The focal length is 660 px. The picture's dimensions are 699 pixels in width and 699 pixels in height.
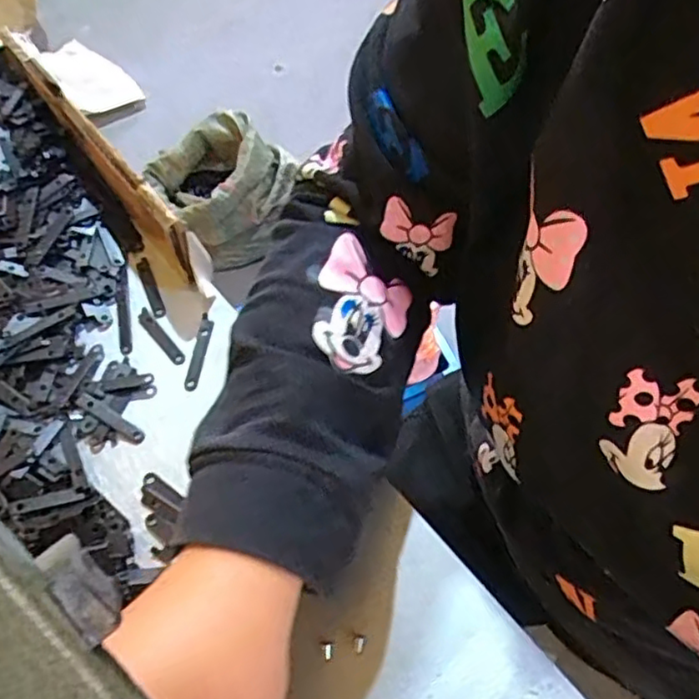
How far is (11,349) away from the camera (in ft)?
1.38

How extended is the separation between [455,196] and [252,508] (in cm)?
16.7

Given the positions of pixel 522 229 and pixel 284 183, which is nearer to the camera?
pixel 522 229

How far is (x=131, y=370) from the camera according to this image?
1.365ft

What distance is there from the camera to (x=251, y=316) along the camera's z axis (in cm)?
33.4

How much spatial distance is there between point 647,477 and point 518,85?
167 mm

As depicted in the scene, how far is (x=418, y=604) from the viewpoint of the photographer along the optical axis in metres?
0.33

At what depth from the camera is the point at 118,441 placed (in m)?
0.39

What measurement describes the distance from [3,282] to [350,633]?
0.33m

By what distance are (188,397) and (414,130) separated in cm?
21.1

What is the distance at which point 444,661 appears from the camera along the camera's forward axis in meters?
0.31

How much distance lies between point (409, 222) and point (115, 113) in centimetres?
173.3

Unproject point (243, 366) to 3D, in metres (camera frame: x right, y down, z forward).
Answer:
(-0.051, 0.008, 0.315)

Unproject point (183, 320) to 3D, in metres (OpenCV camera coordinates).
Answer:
(-0.110, -0.019, 0.435)

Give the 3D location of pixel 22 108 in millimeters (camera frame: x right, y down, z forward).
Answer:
(-257, -190, 519)

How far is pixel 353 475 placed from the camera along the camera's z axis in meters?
0.29

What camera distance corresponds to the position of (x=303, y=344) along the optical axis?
1.015 ft

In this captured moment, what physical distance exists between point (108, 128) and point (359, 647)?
185.5 cm

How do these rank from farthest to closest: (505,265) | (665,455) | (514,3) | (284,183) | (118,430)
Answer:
(284,183) > (118,430) > (505,265) > (665,455) > (514,3)

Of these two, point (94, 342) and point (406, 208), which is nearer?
point (406, 208)

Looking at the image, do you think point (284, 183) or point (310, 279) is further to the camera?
point (284, 183)

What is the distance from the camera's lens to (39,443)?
39.2 centimetres

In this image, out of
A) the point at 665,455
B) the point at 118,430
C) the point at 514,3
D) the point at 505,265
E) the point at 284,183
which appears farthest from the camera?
the point at 284,183
